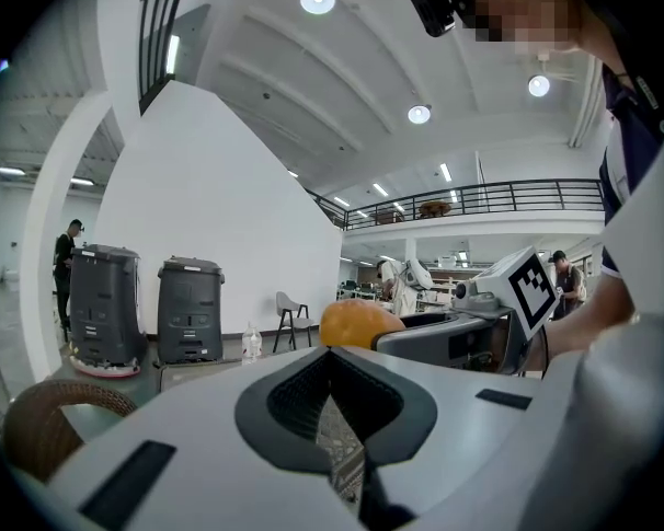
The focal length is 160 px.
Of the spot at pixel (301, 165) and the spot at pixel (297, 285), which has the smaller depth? The spot at pixel (297, 285) sits closer.
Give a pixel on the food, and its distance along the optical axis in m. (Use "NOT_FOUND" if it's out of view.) (358, 323), 0.14 metres
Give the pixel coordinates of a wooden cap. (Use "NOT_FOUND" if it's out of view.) NOT_FOUND
